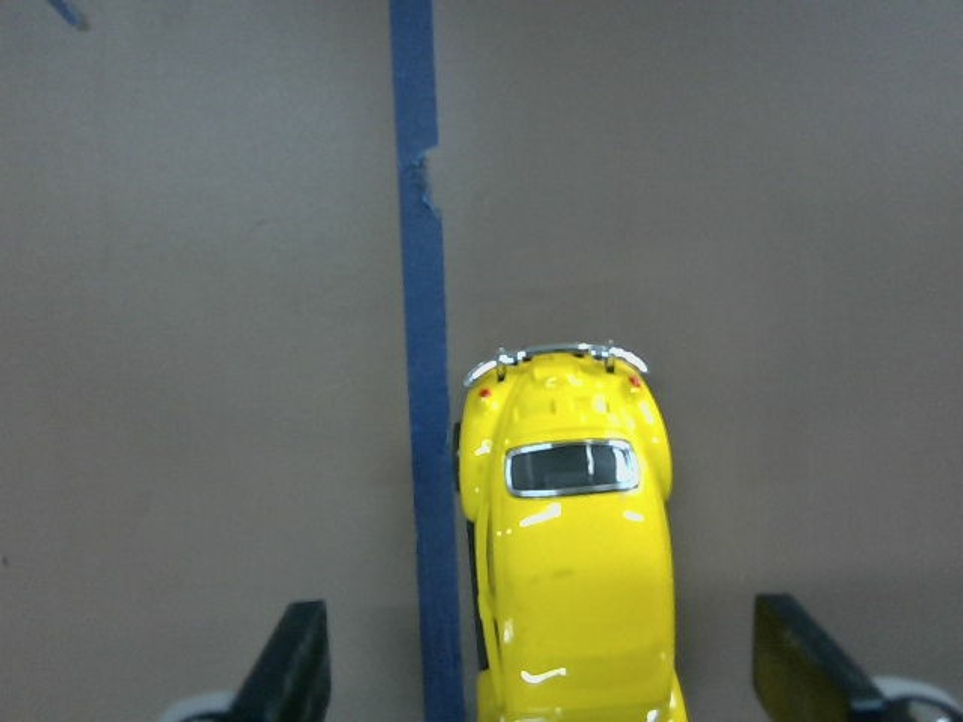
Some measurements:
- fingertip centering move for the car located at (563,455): 0 cm right, 4 cm up
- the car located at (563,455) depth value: 14 cm
